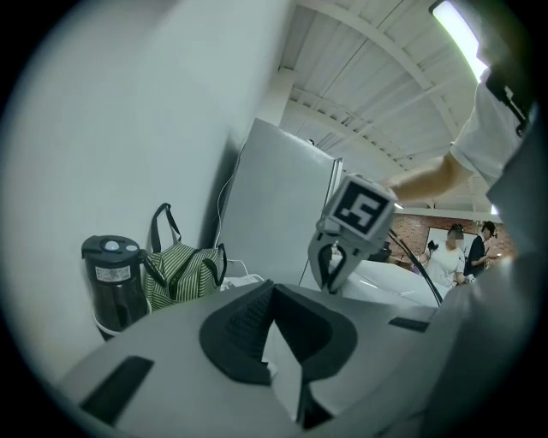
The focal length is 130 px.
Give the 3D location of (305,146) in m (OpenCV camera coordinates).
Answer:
(0.173, -0.368, 0.628)

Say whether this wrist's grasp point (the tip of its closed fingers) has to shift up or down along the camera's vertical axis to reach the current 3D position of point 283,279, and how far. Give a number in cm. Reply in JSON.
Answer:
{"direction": "down", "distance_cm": 30.4}

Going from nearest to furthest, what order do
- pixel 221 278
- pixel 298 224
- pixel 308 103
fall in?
pixel 221 278 < pixel 298 224 < pixel 308 103

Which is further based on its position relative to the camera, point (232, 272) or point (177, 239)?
point (232, 272)

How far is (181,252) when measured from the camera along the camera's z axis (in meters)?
0.35

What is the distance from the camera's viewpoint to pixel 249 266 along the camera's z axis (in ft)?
2.01

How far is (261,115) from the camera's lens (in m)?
1.12

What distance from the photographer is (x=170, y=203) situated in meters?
0.32

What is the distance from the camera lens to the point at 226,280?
0.49m

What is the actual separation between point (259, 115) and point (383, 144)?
254.9cm

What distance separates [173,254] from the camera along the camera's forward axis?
0.33 metres

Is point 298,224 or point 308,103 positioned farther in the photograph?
point 308,103

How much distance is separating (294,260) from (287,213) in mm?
266

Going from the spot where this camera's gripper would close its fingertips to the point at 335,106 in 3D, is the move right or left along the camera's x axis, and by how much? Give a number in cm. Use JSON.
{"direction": "right", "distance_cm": 100.1}

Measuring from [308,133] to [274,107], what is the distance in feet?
5.75

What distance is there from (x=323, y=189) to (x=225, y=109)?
0.62 m

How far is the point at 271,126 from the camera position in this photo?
56.1 cm

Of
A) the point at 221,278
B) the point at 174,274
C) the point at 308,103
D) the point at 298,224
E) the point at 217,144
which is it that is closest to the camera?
the point at 174,274

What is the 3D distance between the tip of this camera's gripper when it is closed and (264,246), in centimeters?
52.8

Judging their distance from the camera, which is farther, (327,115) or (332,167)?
(327,115)

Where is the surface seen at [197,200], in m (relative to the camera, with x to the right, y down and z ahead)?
(-0.321, -0.065, 0.504)

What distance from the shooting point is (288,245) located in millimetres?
666

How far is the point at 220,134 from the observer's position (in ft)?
1.67

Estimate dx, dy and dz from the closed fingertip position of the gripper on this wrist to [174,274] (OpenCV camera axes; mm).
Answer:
(-261, 97, 158)

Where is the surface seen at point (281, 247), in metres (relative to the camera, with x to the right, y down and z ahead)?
(0.044, 0.165, 0.653)

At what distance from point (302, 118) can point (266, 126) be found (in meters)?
1.94

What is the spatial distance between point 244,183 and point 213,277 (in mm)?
404
